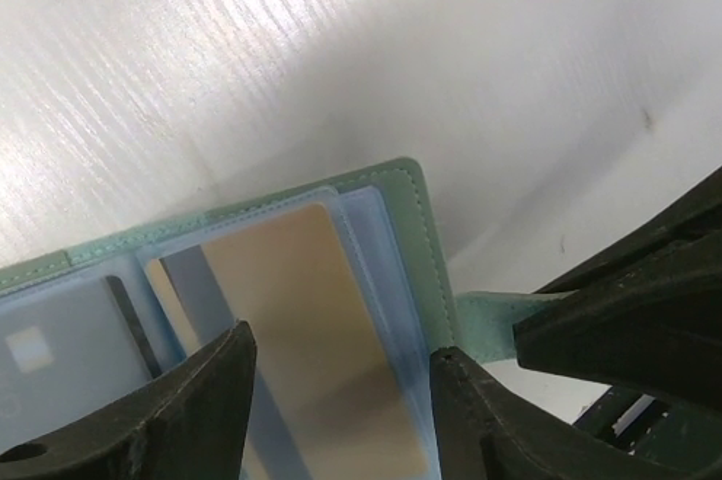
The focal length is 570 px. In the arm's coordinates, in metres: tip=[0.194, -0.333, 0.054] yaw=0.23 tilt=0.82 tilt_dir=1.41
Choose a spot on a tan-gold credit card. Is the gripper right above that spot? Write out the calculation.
Tan-gold credit card: at (312, 341)
Where the gripper would land: (332, 355)
Error right in the picture ≈ -0.005 m
Error up in the picture ≈ 0.004 m
Picture right, in the arm's axes = (cos(yaw), sin(yaw)) = (cos(0.23), sin(0.23)) = (0.974, 0.228)
Picture up, in the arm's axes = (-sin(yaw), cos(yaw)) = (-0.228, 0.974)
Move = error right × picture right + error up × picture up = -0.005 × (0.974, 0.228) + 0.004 × (-0.228, 0.974) = (-0.006, 0.003) m
New position = tip + move = (0.194, -0.333) + (-0.006, 0.003) = (0.188, -0.330) m
Distance to move = √((-0.006)² + 0.003²) = 0.007 m
Lined up (within 0.02 m)? 0.007 < 0.02, so yes
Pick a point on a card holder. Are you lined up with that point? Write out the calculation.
Card holder: at (396, 226)
Where the gripper would land: (332, 355)
Error right in the picture ≈ 0.013 m
Error up in the picture ≈ 0.035 m
Picture right, in the arm's axes = (cos(yaw), sin(yaw)) = (cos(0.23), sin(0.23)) = (0.974, 0.228)
Picture up, in the arm's axes = (-sin(yaw), cos(yaw)) = (-0.228, 0.974)
Move = error right × picture right + error up × picture up = 0.013 × (0.974, 0.228) + 0.035 × (-0.228, 0.974) = (0.005, 0.037) m
New position = tip + move = (0.194, -0.333) + (0.005, 0.037) = (0.199, -0.296) m
Distance to move = √(0.005² + 0.037²) = 0.037 m
Lined up (within 0.02 m)? 0.037 ≥ 0.02, so no
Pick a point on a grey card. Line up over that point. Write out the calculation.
Grey card: at (26, 354)
Where the gripper would land: (332, 355)
Error right in the picture ≈ -0.076 m
Error up in the picture ≈ 0.002 m
Picture right, in the arm's axes = (cos(yaw), sin(yaw)) = (cos(0.23), sin(0.23)) = (0.974, 0.228)
Picture up, in the arm's axes = (-sin(yaw), cos(yaw)) = (-0.228, 0.974)
Move = error right × picture right + error up × picture up = -0.076 × (0.974, 0.228) + 0.002 × (-0.228, 0.974) = (-0.074, -0.015) m
New position = tip + move = (0.194, -0.333) + (-0.074, -0.015) = (0.120, -0.348) m
Distance to move = √((-0.074)² + (-0.015)²) = 0.076 m
Lined up before moving (within 0.02 m)? 0.076 ≥ 0.02, so no
